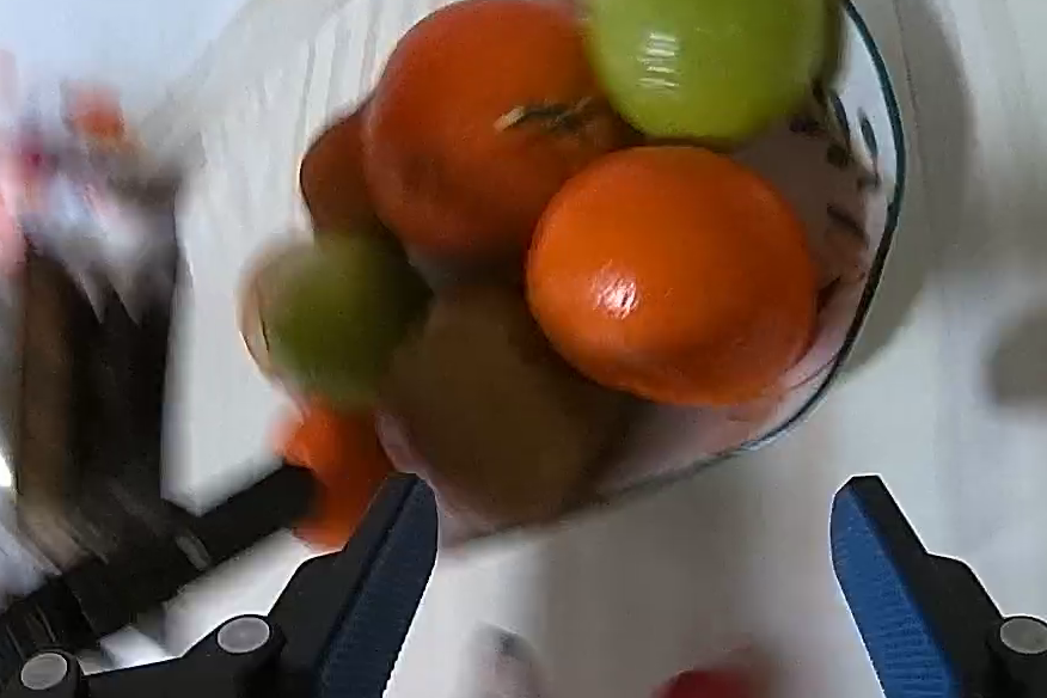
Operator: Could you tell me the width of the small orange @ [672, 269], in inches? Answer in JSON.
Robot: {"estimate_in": 2.4}
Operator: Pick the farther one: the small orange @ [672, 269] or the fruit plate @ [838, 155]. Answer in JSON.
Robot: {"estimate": "fruit plate"}
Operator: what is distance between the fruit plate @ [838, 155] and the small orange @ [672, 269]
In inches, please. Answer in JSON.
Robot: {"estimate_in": 2.0}
